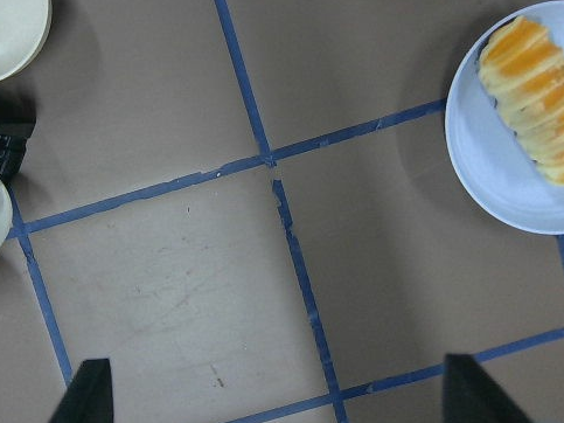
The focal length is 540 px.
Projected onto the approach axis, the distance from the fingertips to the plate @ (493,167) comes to 34 cm.
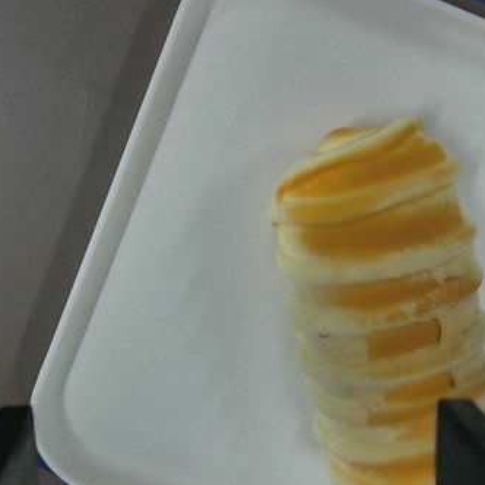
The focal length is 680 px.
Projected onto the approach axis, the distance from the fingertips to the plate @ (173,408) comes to 11 cm.
